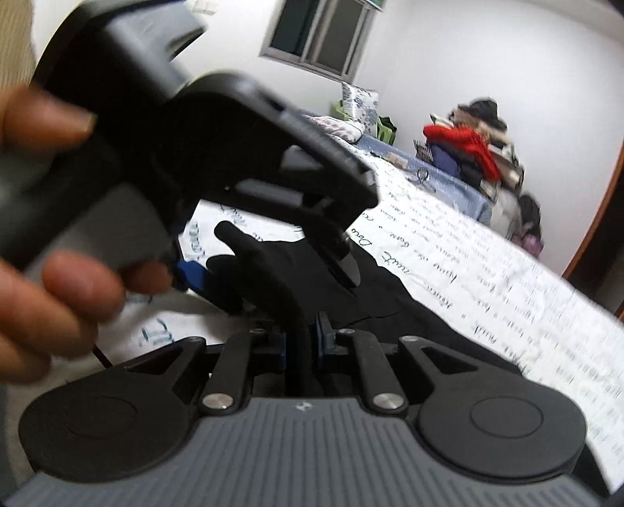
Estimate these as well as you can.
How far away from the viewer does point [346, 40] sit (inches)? about 91.5 in
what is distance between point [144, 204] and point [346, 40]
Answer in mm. about 3141 mm
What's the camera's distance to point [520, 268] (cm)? about 47.0 cm
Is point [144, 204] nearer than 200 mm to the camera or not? yes
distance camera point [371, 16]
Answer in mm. about 2183 mm
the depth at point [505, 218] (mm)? about 1845 mm
